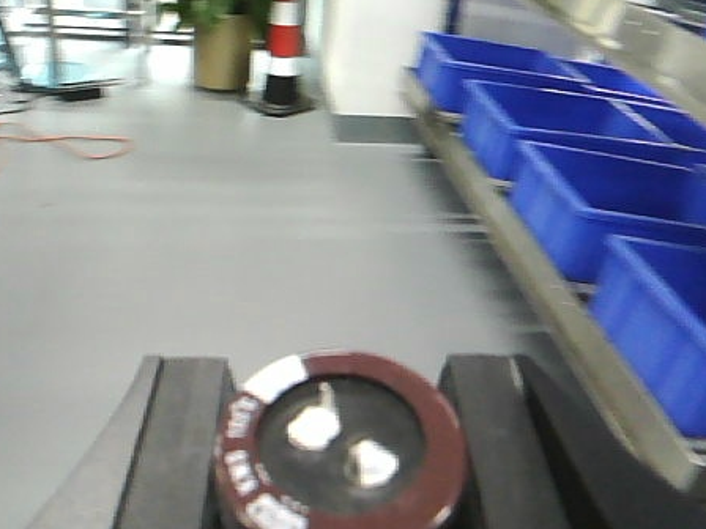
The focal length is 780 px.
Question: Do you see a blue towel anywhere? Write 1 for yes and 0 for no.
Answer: 0

Question: Locate the shelf and estimate the distance from the camera (metres).
Answer: (588,7), 1.53 m

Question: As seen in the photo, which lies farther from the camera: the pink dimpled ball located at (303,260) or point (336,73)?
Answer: I can't find the pink dimpled ball in this picture.

Question: Point to the cylindrical capacitor, then give the depth in metres.
Answer: (344,447), 0.10 m

